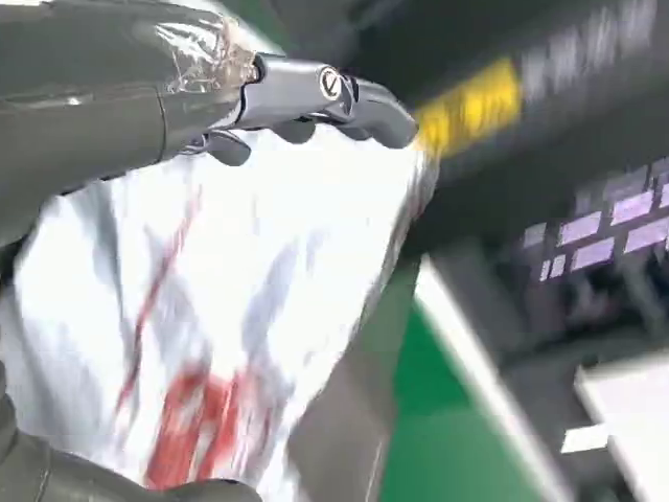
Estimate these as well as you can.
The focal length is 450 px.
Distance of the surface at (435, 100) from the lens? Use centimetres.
25.5 centimeters

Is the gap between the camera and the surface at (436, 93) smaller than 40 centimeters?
yes

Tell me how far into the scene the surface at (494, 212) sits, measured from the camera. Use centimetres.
27.2 centimeters

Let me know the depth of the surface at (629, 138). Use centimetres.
23.7 centimeters

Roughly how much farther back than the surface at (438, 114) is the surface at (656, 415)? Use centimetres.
204.2 centimeters

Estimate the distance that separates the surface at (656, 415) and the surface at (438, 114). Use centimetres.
270.8 centimeters

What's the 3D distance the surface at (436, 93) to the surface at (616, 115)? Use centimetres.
9.0 centimeters

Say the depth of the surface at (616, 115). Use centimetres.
23.4 centimeters

